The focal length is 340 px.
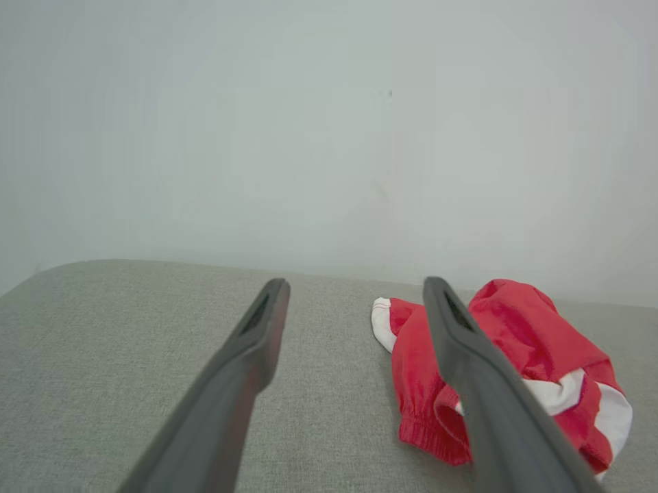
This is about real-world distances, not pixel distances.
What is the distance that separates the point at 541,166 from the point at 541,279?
0.259m

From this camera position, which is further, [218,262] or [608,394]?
[218,262]

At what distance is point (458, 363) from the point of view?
0.252 feet

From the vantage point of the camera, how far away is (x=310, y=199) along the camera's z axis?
0.617m

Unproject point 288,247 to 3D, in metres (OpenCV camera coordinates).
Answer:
(-0.078, 0.002, 0.656)

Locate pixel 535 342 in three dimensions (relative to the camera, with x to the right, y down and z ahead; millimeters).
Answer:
(140, 65, 223)

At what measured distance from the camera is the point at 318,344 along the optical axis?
0.326m

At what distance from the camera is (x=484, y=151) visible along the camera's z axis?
59.5cm

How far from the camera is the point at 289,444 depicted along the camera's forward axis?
0.760 feet

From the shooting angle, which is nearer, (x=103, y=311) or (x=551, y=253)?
(x=103, y=311)

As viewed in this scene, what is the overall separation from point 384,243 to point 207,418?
61.7 centimetres

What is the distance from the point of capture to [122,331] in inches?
12.58

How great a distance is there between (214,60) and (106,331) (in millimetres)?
414

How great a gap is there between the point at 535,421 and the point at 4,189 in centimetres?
80.7

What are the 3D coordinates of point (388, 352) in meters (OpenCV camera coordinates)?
(0.058, 0.102, 0.325)

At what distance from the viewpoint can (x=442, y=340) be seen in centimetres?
8.2

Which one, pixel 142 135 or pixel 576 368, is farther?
pixel 142 135

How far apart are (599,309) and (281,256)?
539mm

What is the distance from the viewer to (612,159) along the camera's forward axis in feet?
2.010

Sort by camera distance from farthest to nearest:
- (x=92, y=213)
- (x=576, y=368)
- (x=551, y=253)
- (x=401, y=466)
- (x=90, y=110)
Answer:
(x=551, y=253) > (x=92, y=213) > (x=90, y=110) > (x=401, y=466) > (x=576, y=368)

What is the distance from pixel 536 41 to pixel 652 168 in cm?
37.3

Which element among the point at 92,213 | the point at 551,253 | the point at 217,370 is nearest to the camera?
the point at 217,370

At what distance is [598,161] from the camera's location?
612 millimetres
